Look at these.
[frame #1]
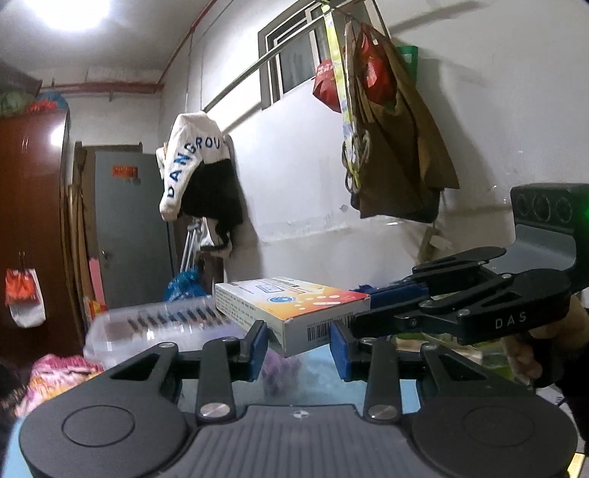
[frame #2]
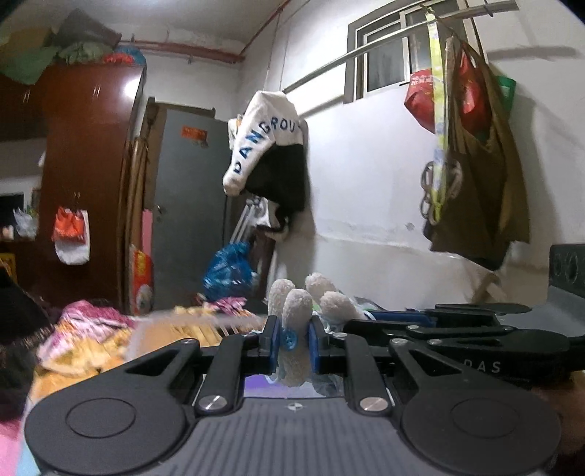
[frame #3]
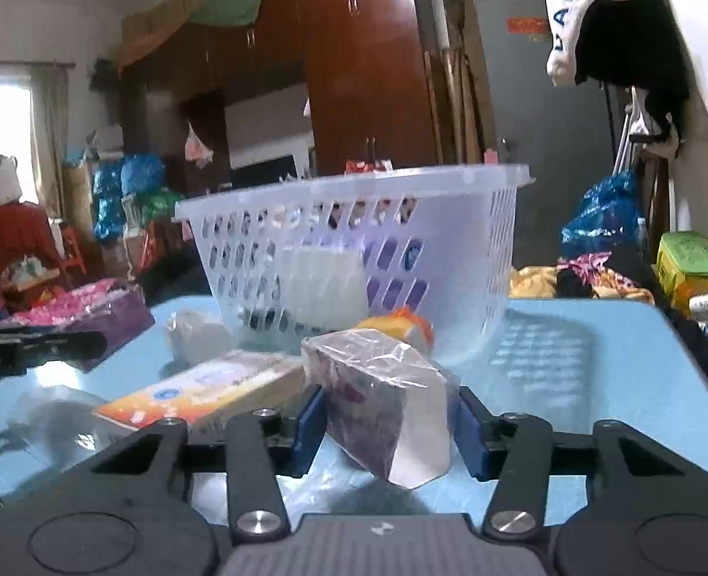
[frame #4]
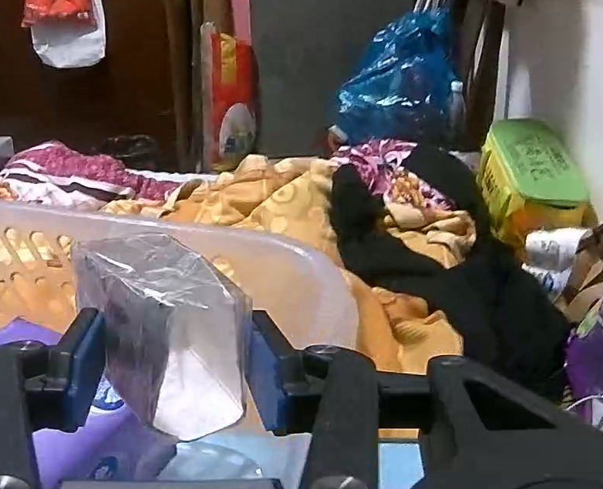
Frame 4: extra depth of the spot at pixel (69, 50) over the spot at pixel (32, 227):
1.84 meters
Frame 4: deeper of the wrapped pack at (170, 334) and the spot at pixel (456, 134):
the spot at pixel (456, 134)
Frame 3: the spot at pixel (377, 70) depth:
2.39 meters
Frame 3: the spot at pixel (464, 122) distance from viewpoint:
2.60 meters
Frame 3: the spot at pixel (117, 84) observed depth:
3.28 meters
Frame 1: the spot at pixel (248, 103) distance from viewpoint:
1.48 meters
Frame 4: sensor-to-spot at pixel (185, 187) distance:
1.22 meters
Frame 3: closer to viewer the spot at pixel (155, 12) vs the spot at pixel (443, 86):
the spot at pixel (443, 86)
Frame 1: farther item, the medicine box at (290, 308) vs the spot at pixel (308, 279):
the spot at pixel (308, 279)
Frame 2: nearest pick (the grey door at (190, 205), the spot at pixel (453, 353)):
the spot at pixel (453, 353)
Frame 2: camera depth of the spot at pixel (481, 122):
0.53 meters
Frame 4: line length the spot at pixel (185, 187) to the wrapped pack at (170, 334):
1.12 meters
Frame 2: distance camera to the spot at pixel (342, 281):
1.23 meters
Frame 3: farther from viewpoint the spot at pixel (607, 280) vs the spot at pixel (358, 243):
the spot at pixel (607, 280)
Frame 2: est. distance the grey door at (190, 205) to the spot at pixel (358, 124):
1.91 meters
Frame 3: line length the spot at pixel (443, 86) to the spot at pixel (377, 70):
0.43 meters
